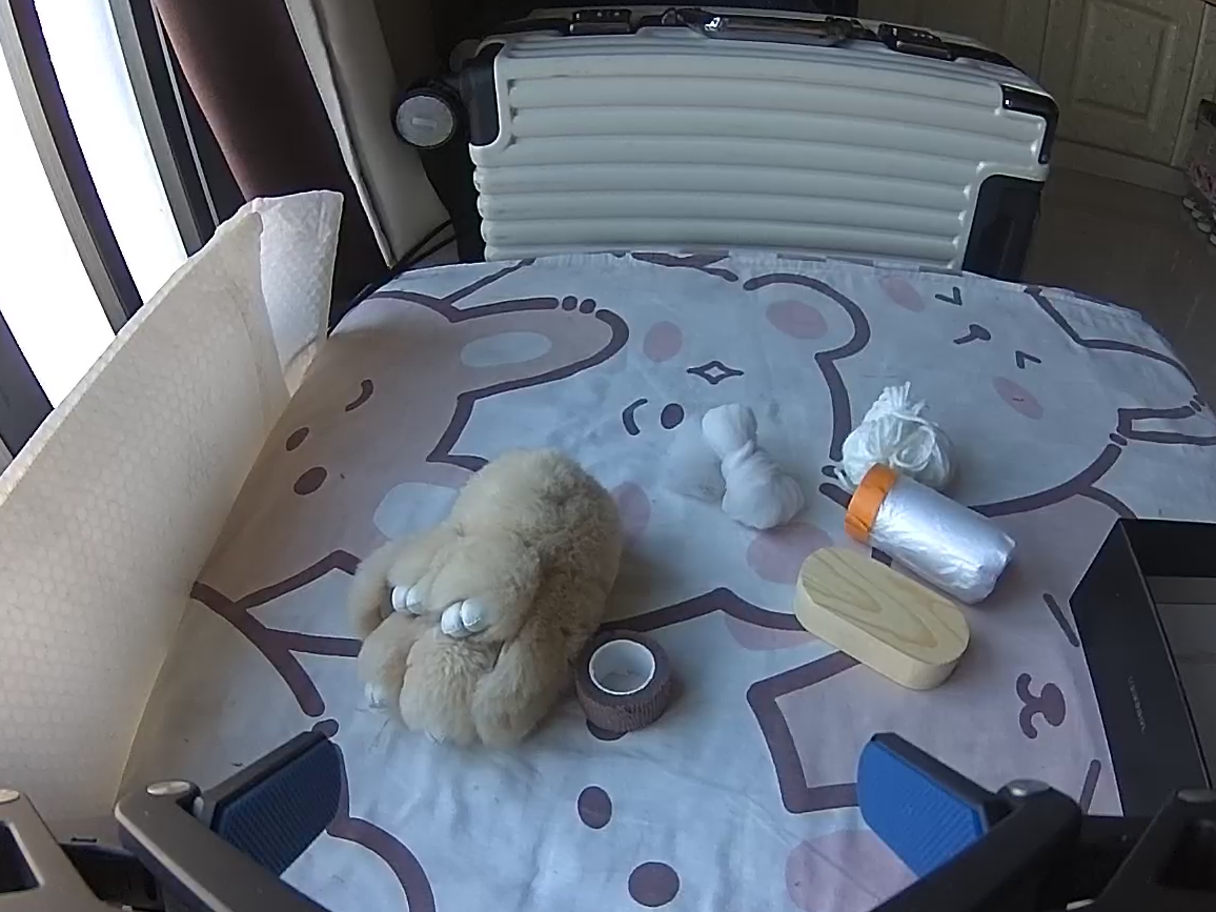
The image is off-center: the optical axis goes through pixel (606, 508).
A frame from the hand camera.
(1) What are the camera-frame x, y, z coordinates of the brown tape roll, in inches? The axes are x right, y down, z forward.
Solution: 0.7, 2.3, 14.4
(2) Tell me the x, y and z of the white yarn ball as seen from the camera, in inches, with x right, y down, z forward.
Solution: 6.9, -2.5, 16.2
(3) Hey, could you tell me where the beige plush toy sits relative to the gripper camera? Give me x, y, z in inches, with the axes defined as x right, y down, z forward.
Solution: -1.5, 0.5, 13.0
